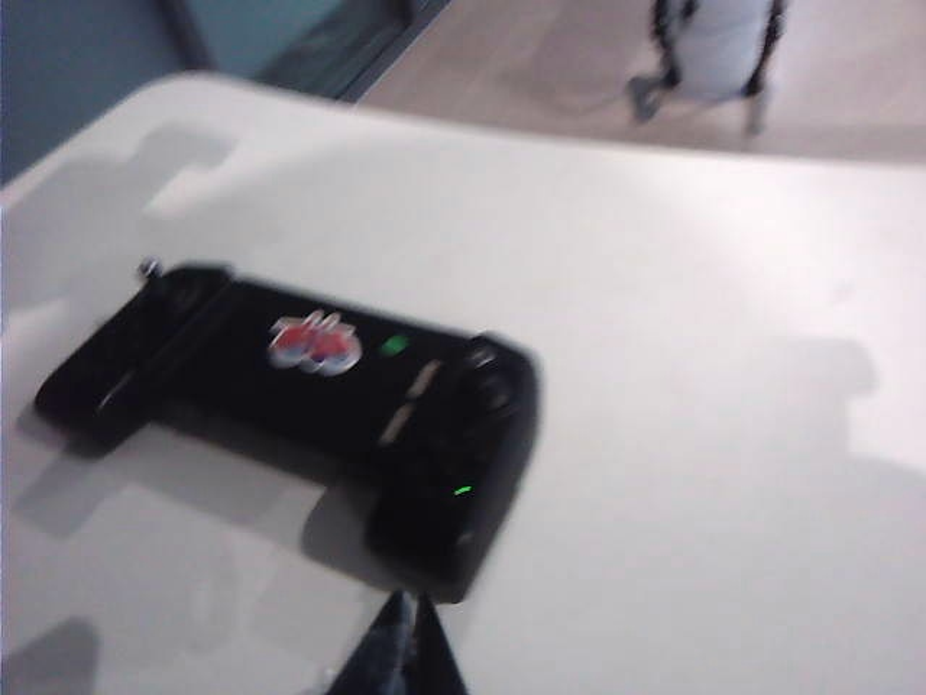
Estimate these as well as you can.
From the camera, how far is the controller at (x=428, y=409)? Use a full sentence.
=> The controller appears at a camera distance of 270 mm.
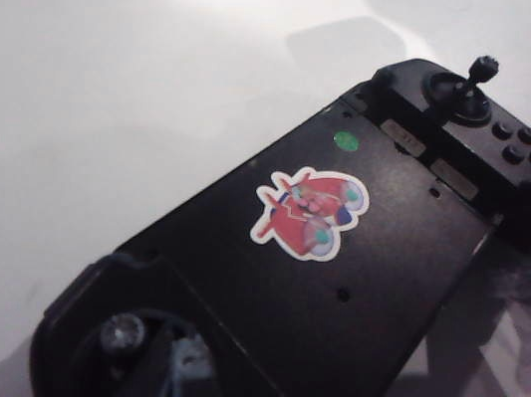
From the camera, how far is the controller? Use a full sentence.
=> The controller appears at a camera distance of 140 mm.
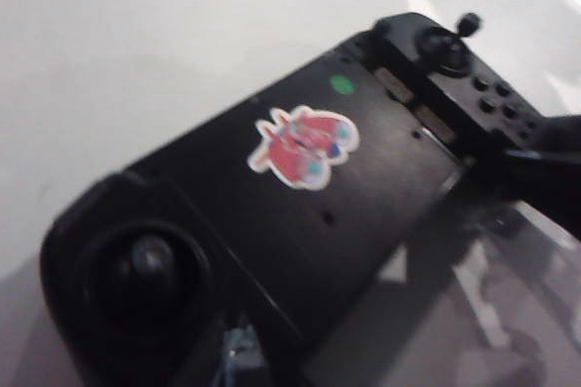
From the camera, how far is the controller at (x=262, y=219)? Use a full sentence.
=> The controller appears at a camera distance of 148 mm.
